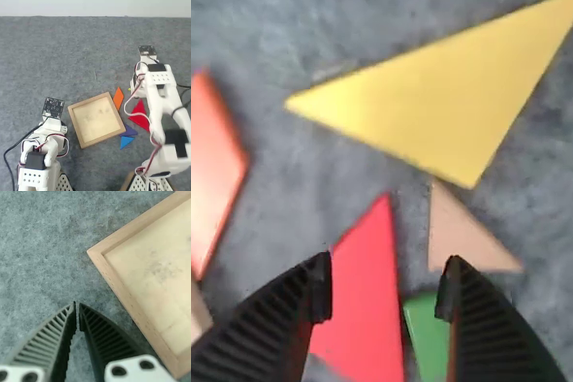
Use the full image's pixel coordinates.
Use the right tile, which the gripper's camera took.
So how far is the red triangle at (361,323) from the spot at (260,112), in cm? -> Estimated: 8.6cm.
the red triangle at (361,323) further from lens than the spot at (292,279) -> Yes.
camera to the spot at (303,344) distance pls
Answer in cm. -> Looks like 10.2cm.
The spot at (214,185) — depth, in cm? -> Maybe 14.5cm.
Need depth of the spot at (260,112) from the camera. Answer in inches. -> The camera is 5.7in from the spot at (260,112).
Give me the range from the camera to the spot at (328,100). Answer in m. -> 0.140m.
